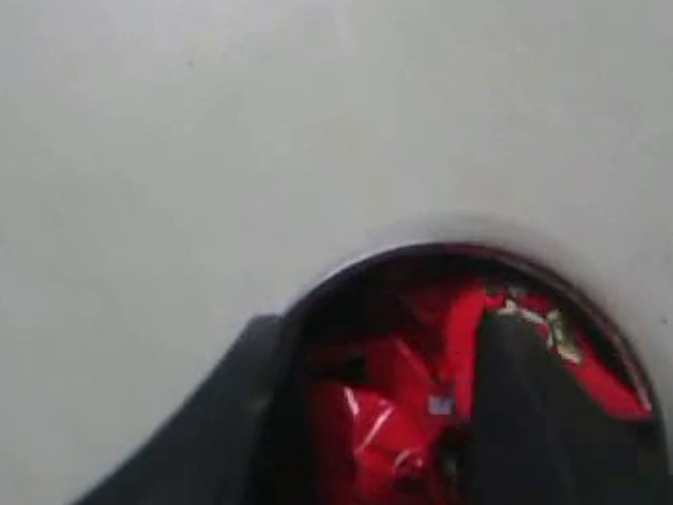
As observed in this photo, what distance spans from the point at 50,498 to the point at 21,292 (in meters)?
0.051

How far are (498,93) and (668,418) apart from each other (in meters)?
0.084

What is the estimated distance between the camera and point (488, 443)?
4.21 inches

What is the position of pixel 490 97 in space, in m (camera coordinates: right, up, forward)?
(0.037, 0.037, 0.222)

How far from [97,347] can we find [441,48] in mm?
113

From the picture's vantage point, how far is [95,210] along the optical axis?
0.242 metres

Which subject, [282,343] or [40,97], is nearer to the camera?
[282,343]

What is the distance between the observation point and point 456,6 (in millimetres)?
223

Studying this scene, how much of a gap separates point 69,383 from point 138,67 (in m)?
0.081

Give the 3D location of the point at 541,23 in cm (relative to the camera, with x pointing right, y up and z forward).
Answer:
(5.0, 5.5, 21.9)

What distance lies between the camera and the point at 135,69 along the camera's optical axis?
0.239 m

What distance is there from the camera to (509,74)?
0.724ft

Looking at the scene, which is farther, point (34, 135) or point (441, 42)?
point (34, 135)

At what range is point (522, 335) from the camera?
4.31 inches

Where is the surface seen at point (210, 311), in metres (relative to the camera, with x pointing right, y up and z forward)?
(-0.031, -0.014, 0.236)

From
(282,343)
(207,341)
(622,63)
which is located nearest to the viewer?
(282,343)

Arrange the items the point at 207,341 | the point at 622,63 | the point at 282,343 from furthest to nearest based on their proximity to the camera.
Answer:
the point at 207,341, the point at 622,63, the point at 282,343

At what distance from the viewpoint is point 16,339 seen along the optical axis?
0.808 ft

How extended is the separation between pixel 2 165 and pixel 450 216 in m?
0.116

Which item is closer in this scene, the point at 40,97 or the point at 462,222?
the point at 462,222

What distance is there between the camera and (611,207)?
0.217 metres

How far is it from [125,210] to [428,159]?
7.8 centimetres

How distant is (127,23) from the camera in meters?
0.239
